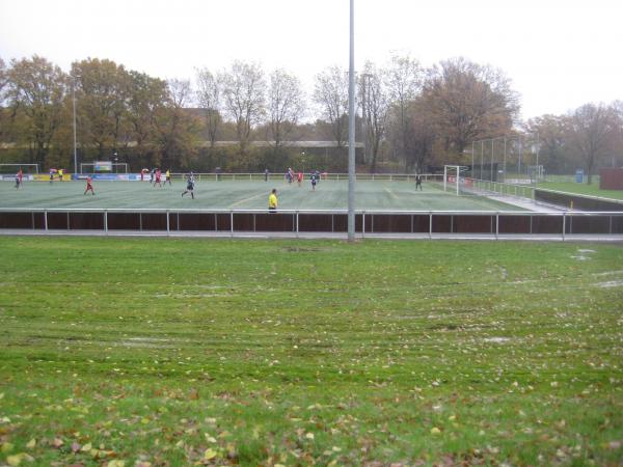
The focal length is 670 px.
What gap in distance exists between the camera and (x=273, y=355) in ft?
31.8

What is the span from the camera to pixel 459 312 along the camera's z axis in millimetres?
12609

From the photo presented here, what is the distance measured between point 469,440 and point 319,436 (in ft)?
4.31

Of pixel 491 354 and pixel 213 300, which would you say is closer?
pixel 491 354

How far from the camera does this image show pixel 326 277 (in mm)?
16766

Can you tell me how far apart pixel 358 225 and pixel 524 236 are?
637 centimetres

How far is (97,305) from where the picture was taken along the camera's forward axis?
13195 mm

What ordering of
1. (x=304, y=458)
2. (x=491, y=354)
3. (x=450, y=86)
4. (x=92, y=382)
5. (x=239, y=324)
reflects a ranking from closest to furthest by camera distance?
(x=304, y=458) → (x=92, y=382) → (x=491, y=354) → (x=239, y=324) → (x=450, y=86)

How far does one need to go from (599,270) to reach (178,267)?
446 inches

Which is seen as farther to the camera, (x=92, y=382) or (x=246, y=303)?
(x=246, y=303)

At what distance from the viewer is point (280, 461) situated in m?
5.40

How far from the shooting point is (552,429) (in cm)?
605

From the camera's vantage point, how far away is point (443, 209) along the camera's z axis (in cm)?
3794

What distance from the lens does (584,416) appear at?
21.1ft

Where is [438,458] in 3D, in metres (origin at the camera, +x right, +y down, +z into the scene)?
(1.03, 1.82, 5.42)

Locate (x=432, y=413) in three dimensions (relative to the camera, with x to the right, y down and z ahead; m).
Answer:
(1.22, 1.82, 6.77)

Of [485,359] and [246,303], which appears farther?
[246,303]

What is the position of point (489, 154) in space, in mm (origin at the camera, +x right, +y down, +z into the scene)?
(14270, -6365, 53719)

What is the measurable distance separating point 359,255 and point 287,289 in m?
5.84

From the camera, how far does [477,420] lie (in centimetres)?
646

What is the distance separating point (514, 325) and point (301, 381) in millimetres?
4835

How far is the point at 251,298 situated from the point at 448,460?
9.05 m

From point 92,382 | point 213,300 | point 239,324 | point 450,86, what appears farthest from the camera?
point 450,86
